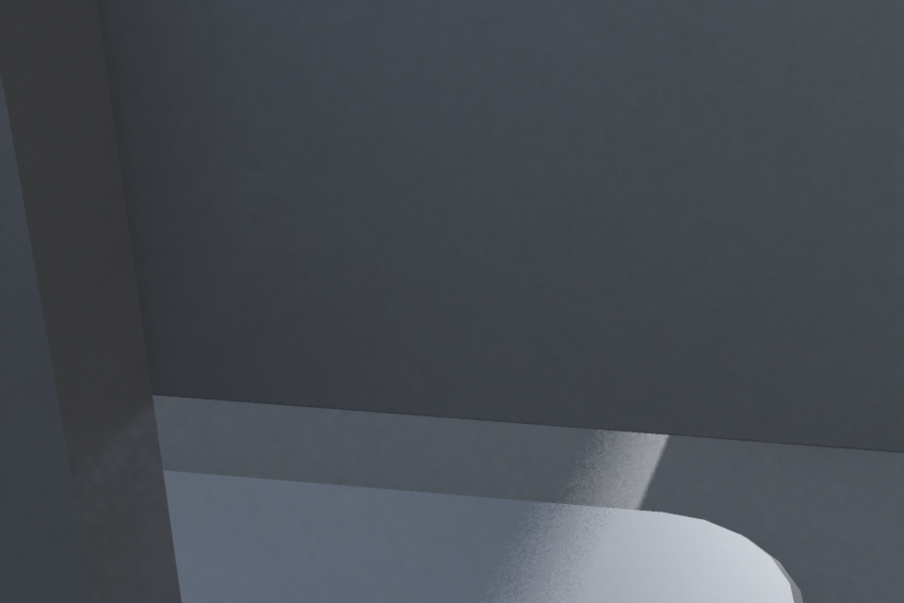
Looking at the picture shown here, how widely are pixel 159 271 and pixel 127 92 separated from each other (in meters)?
0.022

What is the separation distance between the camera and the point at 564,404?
8.12 inches

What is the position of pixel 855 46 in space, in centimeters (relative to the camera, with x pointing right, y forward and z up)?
(4.0, 17.8, 2.5)

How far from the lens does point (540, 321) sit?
0.201 m

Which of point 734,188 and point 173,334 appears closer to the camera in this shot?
point 734,188

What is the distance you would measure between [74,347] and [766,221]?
7.4 cm

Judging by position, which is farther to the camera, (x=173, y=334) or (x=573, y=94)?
(x=173, y=334)

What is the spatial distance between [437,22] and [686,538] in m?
0.155

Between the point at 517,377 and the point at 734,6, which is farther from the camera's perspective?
the point at 517,377

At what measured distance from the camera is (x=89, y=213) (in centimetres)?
18.9

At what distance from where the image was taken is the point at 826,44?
0.584 ft

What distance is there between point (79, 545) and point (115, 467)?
0.011 meters

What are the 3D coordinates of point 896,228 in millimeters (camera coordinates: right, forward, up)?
(46, 187, 8)

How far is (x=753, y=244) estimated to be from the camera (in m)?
0.191

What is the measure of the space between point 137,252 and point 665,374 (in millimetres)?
61

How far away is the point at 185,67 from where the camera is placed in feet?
0.628

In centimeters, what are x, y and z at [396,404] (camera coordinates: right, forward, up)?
(-0.6, 21.0, -1.2)

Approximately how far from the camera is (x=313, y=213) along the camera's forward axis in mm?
198

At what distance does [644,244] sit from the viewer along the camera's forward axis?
0.193m

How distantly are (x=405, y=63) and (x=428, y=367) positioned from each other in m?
0.038

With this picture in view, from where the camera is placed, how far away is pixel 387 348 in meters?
0.206
